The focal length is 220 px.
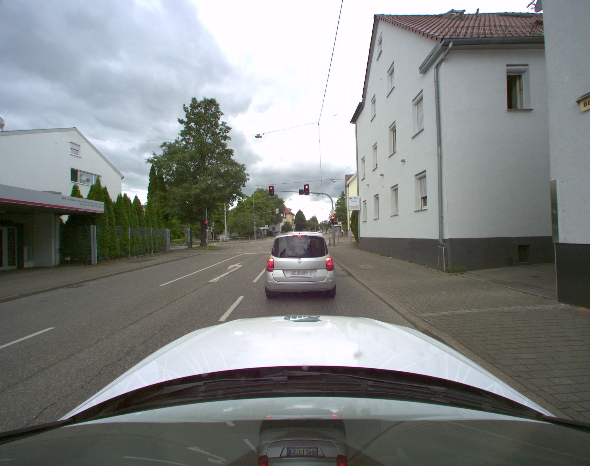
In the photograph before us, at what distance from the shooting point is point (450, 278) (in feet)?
20.1

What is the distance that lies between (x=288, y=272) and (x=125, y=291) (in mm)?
5200

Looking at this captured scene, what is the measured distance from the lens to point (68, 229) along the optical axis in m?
12.3

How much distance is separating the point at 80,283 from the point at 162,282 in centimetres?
349

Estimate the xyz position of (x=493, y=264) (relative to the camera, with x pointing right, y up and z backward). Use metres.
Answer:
(6.11, -1.02, -6.93)

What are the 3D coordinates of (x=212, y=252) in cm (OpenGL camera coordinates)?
(-789, -189, -2018)

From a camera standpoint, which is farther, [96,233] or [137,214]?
[137,214]

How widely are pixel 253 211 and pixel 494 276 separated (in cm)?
5870

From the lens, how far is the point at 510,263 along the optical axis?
6.94 meters

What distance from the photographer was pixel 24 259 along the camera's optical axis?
37.3 feet

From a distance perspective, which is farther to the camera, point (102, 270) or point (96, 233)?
point (96, 233)

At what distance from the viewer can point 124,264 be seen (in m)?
12.4

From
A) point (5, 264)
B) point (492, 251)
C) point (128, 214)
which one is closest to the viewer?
point (492, 251)

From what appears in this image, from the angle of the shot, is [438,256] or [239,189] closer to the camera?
[438,256]

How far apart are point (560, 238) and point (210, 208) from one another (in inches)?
1075

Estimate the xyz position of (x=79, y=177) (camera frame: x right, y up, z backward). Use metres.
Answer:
(-23.93, 5.88, -24.08)

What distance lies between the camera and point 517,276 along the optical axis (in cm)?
576

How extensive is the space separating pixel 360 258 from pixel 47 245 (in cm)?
1677

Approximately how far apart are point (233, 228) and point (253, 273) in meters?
43.5

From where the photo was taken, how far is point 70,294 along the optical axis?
6469 millimetres

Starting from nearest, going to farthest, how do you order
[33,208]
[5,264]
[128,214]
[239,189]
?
1. [33,208]
2. [5,264]
3. [128,214]
4. [239,189]

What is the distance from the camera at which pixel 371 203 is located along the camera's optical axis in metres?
13.9

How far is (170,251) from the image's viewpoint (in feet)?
70.3
